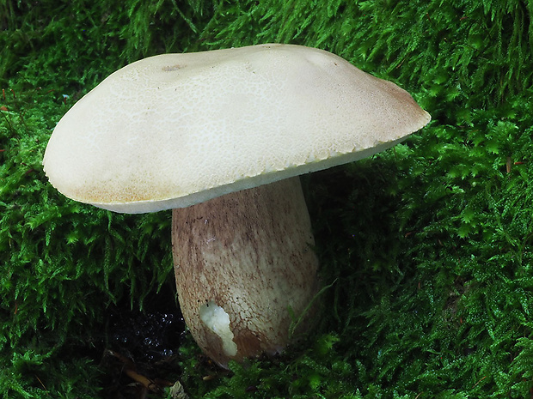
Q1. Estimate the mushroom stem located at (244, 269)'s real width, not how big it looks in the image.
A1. 5.2 cm

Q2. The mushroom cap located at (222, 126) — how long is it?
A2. 10.7 cm

